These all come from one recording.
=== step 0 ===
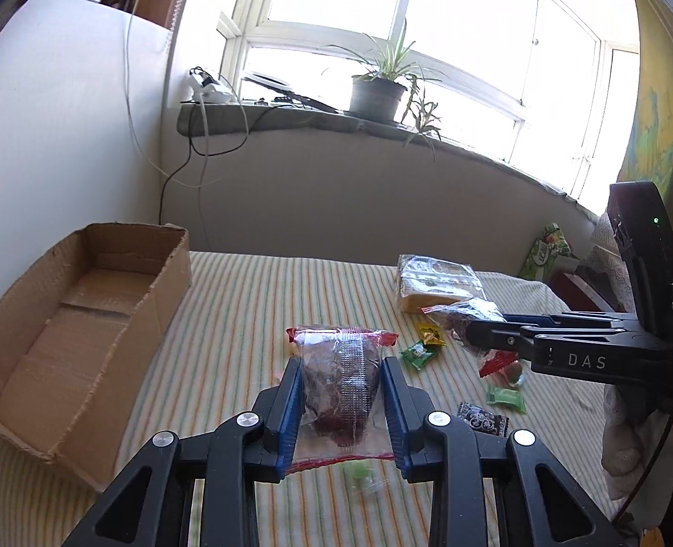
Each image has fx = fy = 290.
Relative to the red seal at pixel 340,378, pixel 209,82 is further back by 45.0 cm.
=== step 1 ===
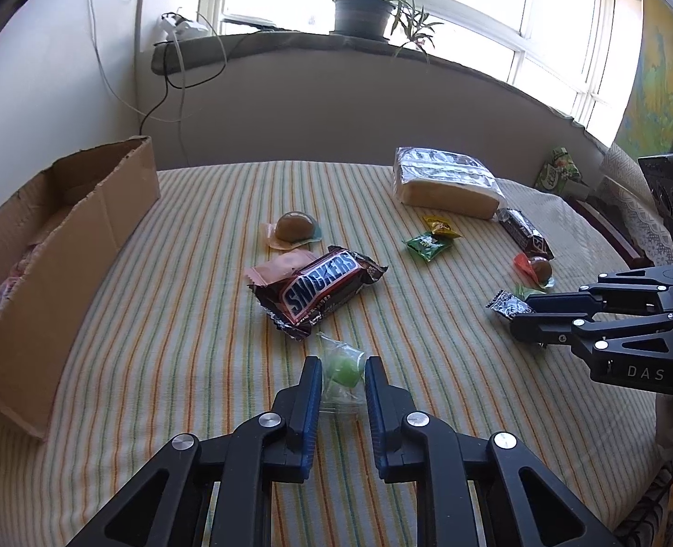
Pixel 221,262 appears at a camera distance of 18.3 cm.
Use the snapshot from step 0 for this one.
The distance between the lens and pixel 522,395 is 23.3 cm.
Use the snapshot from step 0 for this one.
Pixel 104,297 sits 23.7 cm from the camera.
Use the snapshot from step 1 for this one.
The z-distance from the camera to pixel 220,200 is 24.1 cm.
